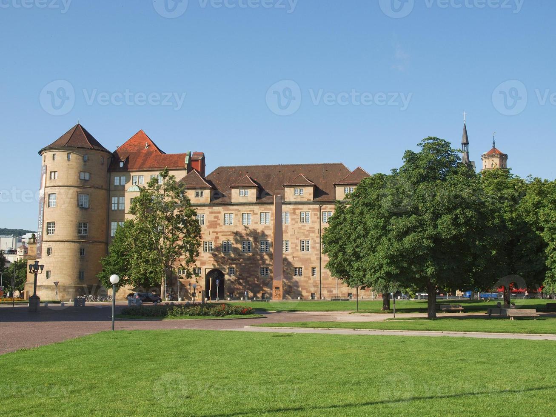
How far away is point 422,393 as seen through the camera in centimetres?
1146

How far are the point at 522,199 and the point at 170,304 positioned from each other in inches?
1085

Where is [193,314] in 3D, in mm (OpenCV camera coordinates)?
(-5468, 6890, 38250)

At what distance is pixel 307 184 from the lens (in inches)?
3123

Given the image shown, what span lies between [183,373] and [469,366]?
7083 mm

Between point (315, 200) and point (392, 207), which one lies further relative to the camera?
point (315, 200)

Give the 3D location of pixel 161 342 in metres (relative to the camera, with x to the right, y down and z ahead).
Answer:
(-4.05, 4.65, 20.42)

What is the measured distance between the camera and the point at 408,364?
49.6 ft

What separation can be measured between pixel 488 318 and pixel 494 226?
18.7 ft

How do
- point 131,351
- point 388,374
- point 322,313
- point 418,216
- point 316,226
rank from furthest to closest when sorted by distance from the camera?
1. point 316,226
2. point 322,313
3. point 418,216
4. point 131,351
5. point 388,374

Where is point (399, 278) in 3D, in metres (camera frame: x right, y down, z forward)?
(7.28, 4.19, 35.28)

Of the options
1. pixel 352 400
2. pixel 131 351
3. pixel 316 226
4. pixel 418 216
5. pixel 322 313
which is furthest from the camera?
pixel 316 226

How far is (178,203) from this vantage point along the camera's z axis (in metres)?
72.3

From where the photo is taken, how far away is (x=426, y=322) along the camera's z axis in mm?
32438

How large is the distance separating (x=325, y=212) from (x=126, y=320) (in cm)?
4691

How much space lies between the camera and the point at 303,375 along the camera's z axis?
13523mm

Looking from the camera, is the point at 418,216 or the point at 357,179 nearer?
the point at 418,216

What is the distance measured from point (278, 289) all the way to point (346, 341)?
5701 centimetres

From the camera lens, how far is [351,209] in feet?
173

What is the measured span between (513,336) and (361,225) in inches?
806

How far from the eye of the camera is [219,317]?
38094 mm

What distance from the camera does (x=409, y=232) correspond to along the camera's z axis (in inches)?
1378

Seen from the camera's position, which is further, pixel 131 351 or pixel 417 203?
pixel 417 203
